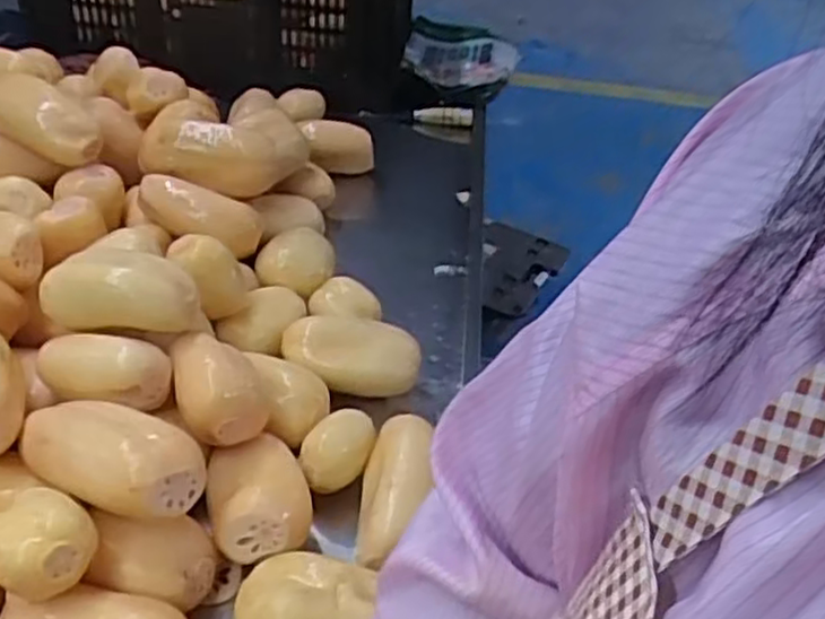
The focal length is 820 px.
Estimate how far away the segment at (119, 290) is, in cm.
72.6
